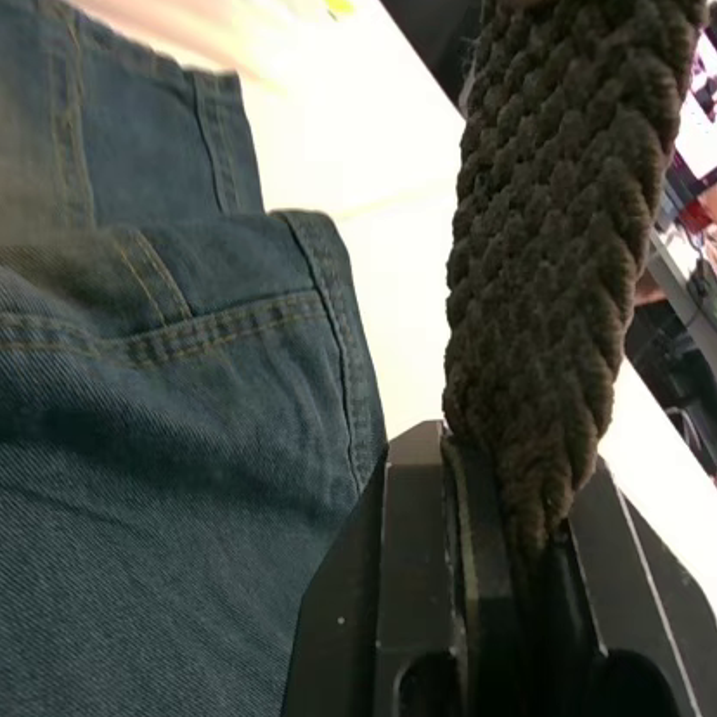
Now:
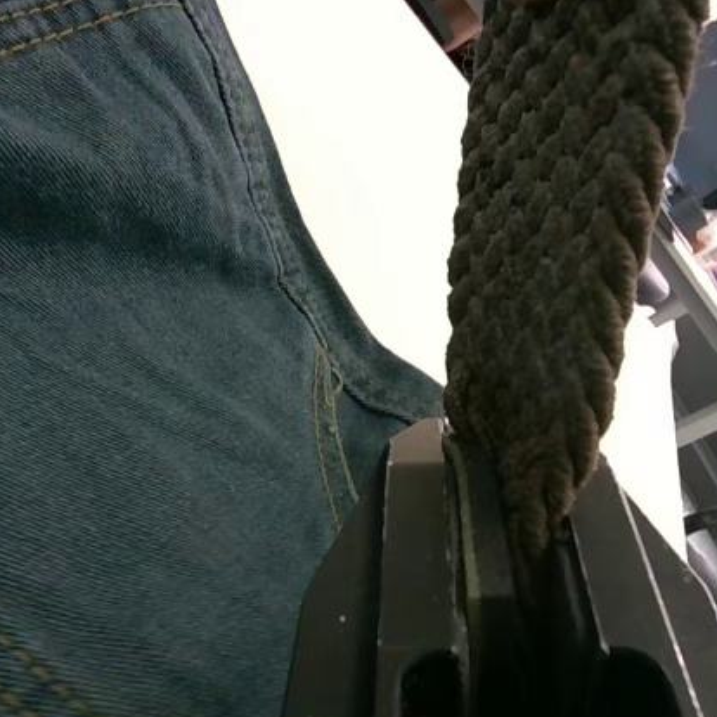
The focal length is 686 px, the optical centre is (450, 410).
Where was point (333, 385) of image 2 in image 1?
hidden
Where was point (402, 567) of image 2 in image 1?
on the gripper
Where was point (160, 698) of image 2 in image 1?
out of view
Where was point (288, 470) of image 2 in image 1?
hidden
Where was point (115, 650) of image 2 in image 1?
out of view
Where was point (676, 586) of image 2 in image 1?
on the gripper
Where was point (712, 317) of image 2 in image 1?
out of view
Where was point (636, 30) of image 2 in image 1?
on the gripper
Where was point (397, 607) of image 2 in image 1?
on the gripper
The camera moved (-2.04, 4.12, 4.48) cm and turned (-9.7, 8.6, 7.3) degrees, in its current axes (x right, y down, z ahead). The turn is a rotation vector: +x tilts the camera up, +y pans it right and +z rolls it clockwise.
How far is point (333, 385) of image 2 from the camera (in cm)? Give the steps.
Same point in image 1: hidden, so can't triangulate
Estimated depth ≈ 22.9 cm
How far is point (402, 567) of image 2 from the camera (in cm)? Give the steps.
Same point in image 1: it moves with the camera, so can't triangulate
Estimated depth ≈ 6.1 cm
